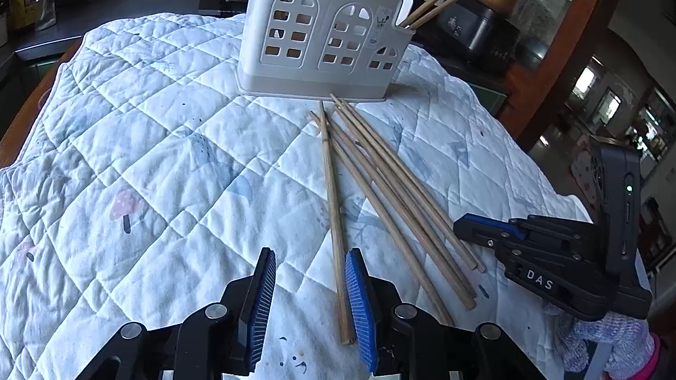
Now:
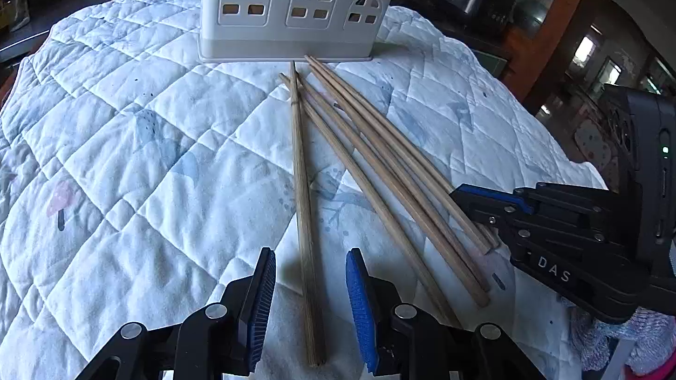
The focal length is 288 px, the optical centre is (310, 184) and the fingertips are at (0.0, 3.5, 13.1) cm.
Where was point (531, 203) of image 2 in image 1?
[522, 230]
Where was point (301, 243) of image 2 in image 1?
[335, 253]
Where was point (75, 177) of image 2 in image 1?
[135, 187]
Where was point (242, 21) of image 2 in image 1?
[281, 62]
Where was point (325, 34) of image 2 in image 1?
[349, 77]
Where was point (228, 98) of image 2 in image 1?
[269, 130]
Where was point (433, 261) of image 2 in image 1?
[432, 272]
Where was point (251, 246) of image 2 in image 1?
[297, 253]
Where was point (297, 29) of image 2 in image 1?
[326, 72]
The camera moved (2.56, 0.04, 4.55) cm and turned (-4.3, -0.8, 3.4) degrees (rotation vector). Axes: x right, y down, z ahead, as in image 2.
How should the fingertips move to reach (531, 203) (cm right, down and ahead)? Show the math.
In image 1: (522, 230)
Lens distortion: too large to triangulate
Estimated depth ≈ 15.2 cm
Right of the camera ≈ 14.9 cm
Down from the camera ≈ 1.3 cm
From the fingertips = (right, down, depth) - fingertips = (14.9, 1.3, 15.2) - (0.0, 3.5, 13.1) = (14.9, -2.2, 2.1) cm
Between the fingers? no
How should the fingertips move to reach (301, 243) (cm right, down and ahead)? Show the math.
In image 1: (335, 253)
Lens distortion: small
With the camera's turn undone = (335, 253) rotated by (4.3, 0.8, -3.4) degrees = (342, 229)
Parallax in x = 342 - 301 = 41 px
Pixels from centre = 342 - 310 = 32 px
Depth = (focal length * move right - pixels from centre * move ahead) / parallax = (288 * 2.56 - 32 * 4.55) / 41 = (737.28 - 145.6) / 41 = 591.68 / 41 = 14.4 cm
Right of the camera = (x - centre x) * depth / focal length = (301 - 310) * 14.4 / 288 = -0.4 cm
Down from the camera = (y - centre y) * depth / focal length = (243 - 184) * 14.4 / 288 = 3.0 cm
From the fingertips = (right, down, depth) - fingertips = (-0.4, 3.0, 14.4) - (0.0, 3.5, 13.1) = (-0.4, -0.5, 1.3) cm
Between the fingers? maybe
